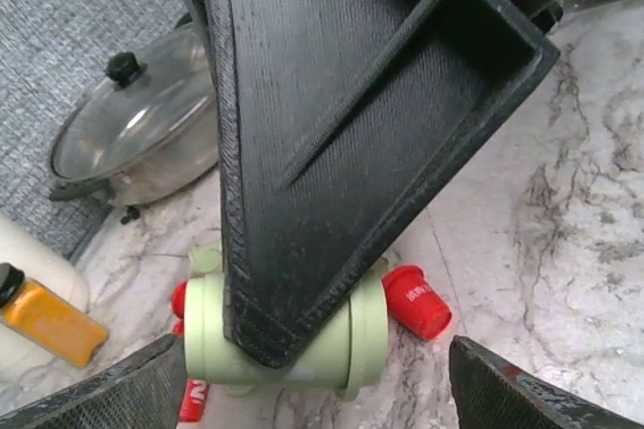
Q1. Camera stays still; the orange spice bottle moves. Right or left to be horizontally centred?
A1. Right

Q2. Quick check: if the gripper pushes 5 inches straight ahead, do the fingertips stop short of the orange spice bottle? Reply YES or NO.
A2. YES

